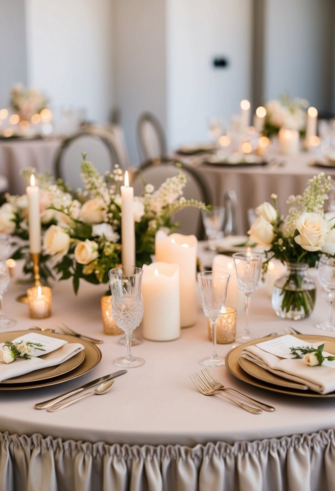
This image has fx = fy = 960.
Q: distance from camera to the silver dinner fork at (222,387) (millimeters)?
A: 1644
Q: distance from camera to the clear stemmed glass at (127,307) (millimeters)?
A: 1712
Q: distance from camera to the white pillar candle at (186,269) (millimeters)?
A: 1969
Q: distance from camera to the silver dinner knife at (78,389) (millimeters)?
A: 1641
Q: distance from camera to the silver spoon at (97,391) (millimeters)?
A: 1641
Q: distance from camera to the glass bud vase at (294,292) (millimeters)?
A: 1980
